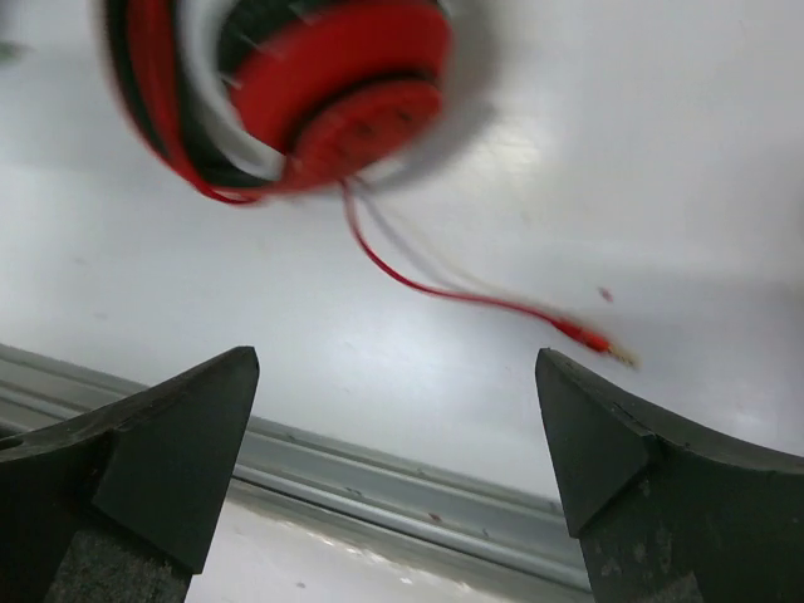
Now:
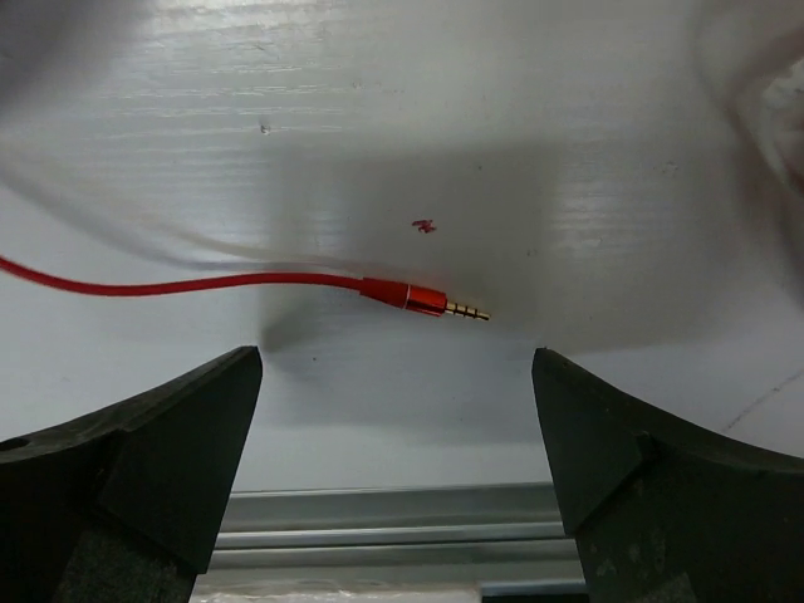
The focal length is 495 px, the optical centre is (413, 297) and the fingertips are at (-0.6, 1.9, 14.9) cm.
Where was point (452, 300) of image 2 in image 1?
[613, 348]
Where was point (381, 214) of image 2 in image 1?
[581, 282]
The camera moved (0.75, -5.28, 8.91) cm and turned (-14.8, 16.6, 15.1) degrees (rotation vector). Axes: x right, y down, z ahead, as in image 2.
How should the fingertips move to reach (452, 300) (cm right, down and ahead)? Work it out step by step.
Match in image 1: (613, 348)
Lens distortion: small
With the camera's turn undone = (613, 348) rotated by (14.8, -16.6, -15.1) degrees = (452, 188)
Parallax in y = 188 - 300 = -112 px
Pixels from centre = 188 - 297 = -109 px
Depth = (focal length * move down - pixels from centre * move ahead) / parallax = (495 * (-5.28) - (-109) * 8.91) / (-112) = (-2613.6 - (-971.19)) / (-112) = -1642.41 / (-112) = 14.7 cm
Right of the camera = (x - centre x) * depth / focal length = (452 - 413) * 14.7 / 495 = 1.2 cm
Down from the camera = (y - centre y) * depth / focal length = (300 - 297) * 14.7 / 495 = 0.1 cm
Offset = (right, down, depth) - fingertips = (1.2, 0.1, 14.7) - (-0.6, 1.9, 14.9) = (1.8, -1.8, -0.2) cm
Is that point where the fingertips would close? maybe
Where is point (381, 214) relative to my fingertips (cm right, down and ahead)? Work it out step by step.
Match in image 1: (581, 282)
Lens distortion: small
With the camera's turn undone = (581, 282) rotated by (14.8, -16.6, -15.1) degrees = (410, 130)
Parallax in y = 130 - 214 = -84 px
Pixels from centre = 130 - 297 = -167 px
Depth = (focal length * move down - pixels from centre * move ahead) / parallax = (495 * (-5.28) - (-167) * 8.91) / (-84) = (-2613.6 - (-1487.97)) / (-84) = -1125.63 / (-84) = 13.4 cm
Right of the camera = (x - centre x) * depth / focal length = (381 - 413) * 13.4 / 495 = -0.9 cm
Down from the camera = (y - centre y) * depth / focal length = (214 - 297) * 13.4 / 495 = -2.2 cm
Offset = (right, down, depth) - fingertips = (-0.9, -2.2, 13.4) - (-0.6, 1.9, 14.9) = (-0.3, -4.1, -1.5) cm
Is that point where the fingertips would close? no
